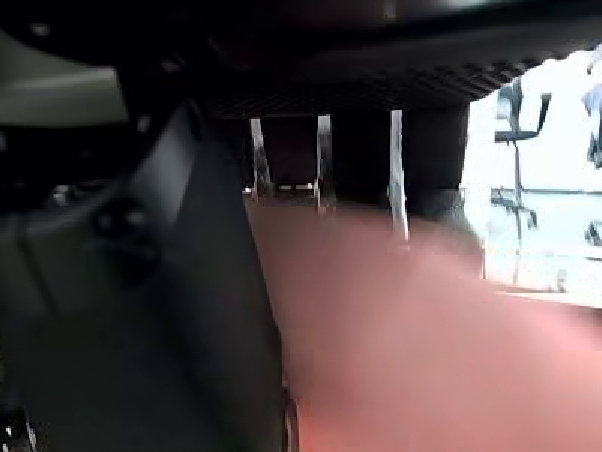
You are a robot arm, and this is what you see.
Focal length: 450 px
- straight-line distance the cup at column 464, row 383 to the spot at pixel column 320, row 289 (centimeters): 3.5
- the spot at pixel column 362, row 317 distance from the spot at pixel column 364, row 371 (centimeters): 1.1
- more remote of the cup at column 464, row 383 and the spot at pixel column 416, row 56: cup at column 464, row 383
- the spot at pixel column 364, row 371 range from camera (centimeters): 8.9
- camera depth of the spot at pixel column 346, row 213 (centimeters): 8.8
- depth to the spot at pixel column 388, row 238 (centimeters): 8.7
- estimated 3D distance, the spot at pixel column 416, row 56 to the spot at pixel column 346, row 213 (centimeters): 3.5
